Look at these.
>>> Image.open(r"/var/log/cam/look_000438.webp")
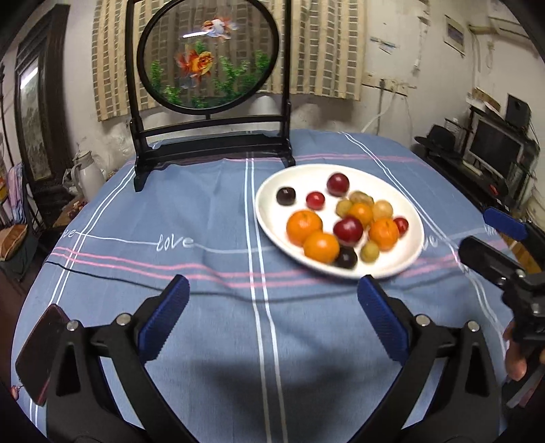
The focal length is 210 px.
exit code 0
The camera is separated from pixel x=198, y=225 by 296mm.
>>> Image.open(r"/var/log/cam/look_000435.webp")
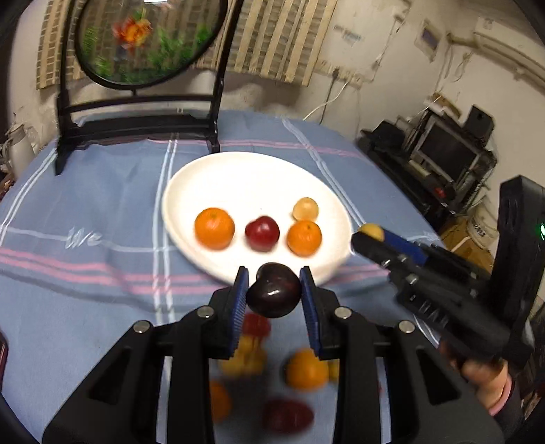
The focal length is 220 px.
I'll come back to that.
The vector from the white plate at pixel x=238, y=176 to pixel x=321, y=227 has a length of 156mm.
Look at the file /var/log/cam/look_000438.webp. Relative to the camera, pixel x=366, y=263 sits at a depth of 237mm.
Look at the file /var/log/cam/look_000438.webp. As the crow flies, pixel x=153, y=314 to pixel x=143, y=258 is 213mm.
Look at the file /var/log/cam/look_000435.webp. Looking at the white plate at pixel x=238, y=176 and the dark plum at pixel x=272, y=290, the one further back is the white plate.
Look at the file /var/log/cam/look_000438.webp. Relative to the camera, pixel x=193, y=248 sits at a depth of 247mm.
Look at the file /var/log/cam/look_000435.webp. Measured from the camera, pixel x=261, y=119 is 562mm away.
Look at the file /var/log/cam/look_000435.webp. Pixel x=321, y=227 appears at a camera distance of 311mm.
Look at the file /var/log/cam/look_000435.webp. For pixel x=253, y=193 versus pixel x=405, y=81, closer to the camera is pixel x=253, y=193.
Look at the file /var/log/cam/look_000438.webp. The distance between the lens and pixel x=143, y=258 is 240mm.
